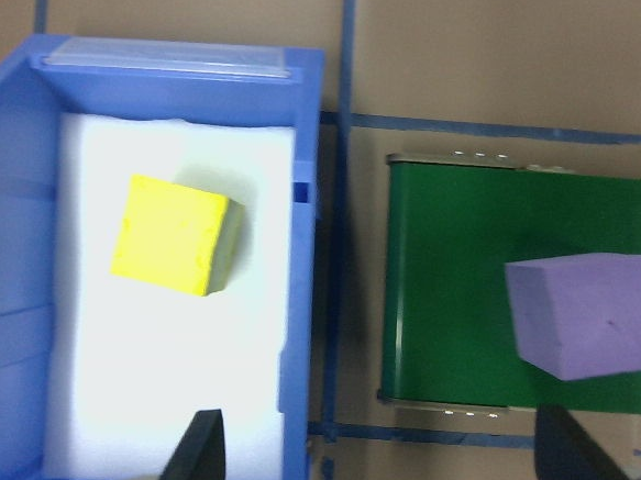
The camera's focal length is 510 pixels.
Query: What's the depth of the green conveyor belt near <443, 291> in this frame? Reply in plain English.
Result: In this image, the depth of the green conveyor belt near <443, 291> is roughly 0.319m.
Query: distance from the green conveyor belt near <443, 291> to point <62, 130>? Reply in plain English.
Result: distance from the green conveyor belt near <443, 291> to point <62, 130> is roughly 0.286m
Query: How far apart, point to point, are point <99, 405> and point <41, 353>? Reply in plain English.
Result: The direct distance between point <99, 405> and point <41, 353> works out to 0.054m.
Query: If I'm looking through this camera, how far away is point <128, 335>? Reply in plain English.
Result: Point <128, 335> has a depth from the camera of 0.365m.
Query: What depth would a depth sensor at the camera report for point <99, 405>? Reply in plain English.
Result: The camera sees point <99, 405> at a depth of 0.364m.
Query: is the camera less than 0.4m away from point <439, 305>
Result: Yes.
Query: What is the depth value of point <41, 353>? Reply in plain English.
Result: The image puts point <41, 353> at a depth of 0.355m.
